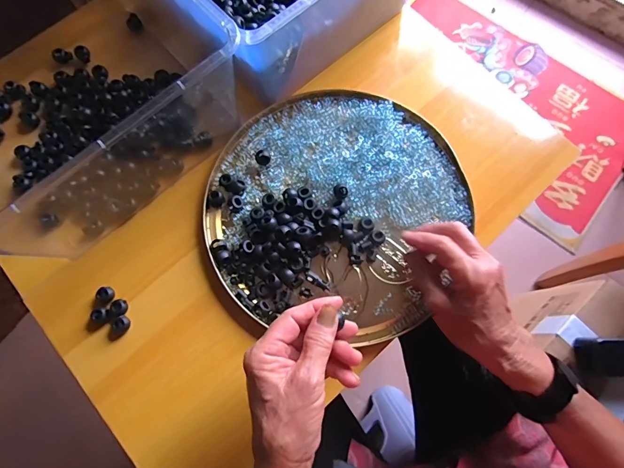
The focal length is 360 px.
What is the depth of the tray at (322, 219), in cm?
40.6
